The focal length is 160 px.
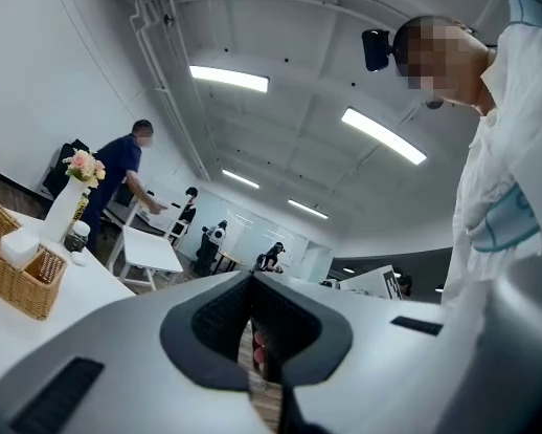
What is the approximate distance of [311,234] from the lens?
528.1 centimetres

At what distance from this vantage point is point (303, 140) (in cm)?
316.4

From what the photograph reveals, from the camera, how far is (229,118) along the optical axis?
129.14 inches

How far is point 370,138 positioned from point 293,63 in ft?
6.003

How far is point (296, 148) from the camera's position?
3.460 meters

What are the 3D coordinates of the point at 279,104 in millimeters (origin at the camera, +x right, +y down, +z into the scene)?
(212, -2061, 2493)

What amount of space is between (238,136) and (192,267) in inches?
141.49

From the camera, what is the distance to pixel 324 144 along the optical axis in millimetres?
3015

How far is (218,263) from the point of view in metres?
4.076

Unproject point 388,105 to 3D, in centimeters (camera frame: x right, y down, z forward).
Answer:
(177.7, -153.7, 171.7)

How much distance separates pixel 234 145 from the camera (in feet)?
13.751

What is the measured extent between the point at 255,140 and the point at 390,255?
423.3 centimetres

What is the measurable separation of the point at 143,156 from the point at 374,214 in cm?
613.3

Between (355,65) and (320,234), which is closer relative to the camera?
(355,65)

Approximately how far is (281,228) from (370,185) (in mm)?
2856

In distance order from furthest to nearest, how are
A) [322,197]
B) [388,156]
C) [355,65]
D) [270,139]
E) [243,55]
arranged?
[322,197] → [270,139] → [388,156] → [243,55] → [355,65]

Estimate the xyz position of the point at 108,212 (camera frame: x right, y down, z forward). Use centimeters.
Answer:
(-154.7, 0.8, 106.8)

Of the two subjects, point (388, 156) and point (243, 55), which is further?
point (388, 156)

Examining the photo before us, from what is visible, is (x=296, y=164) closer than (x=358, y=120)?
No

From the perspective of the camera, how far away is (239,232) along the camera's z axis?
484.0 cm

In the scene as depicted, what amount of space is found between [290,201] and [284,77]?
2.970m

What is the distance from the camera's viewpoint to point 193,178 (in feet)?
15.943

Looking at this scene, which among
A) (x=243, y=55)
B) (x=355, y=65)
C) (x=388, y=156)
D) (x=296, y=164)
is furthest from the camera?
(x=296, y=164)
